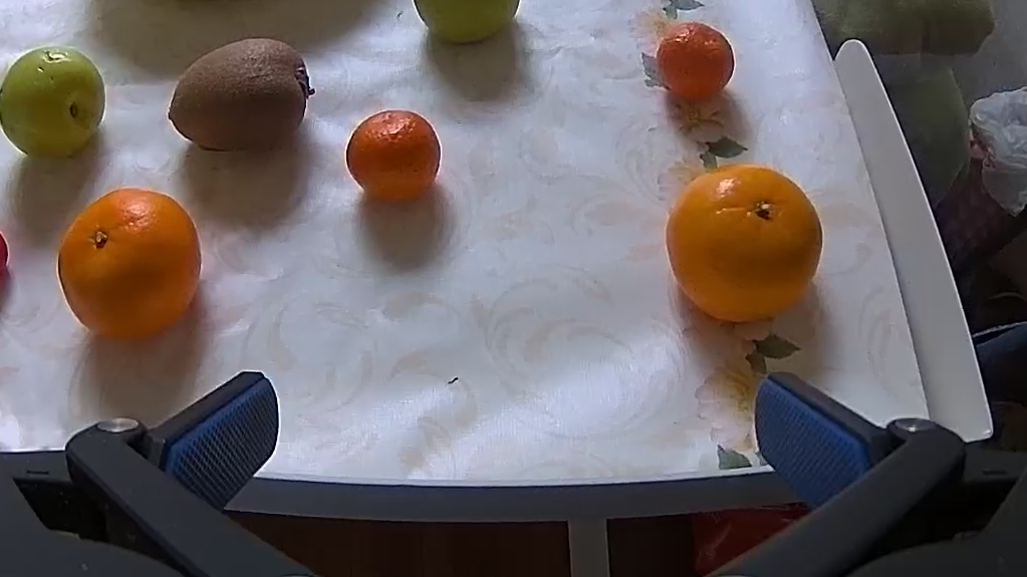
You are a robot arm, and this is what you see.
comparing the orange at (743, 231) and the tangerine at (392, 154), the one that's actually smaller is the tangerine.
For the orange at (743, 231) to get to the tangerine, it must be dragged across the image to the left.
